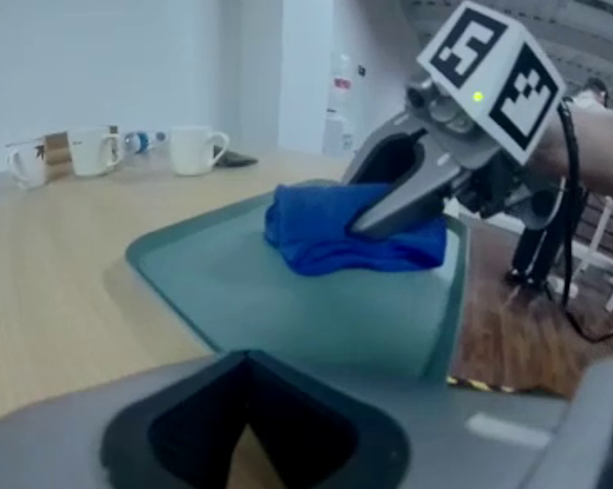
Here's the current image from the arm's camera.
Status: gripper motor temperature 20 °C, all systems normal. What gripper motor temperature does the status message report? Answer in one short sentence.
The gripper motor temperature is 20 °C.

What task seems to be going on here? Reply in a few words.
Handling a cloth on a tray

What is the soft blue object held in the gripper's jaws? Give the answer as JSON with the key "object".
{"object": "cloth"}

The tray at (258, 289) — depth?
18.8 centimeters

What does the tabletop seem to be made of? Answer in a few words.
Light-coloured wood or wood laminate

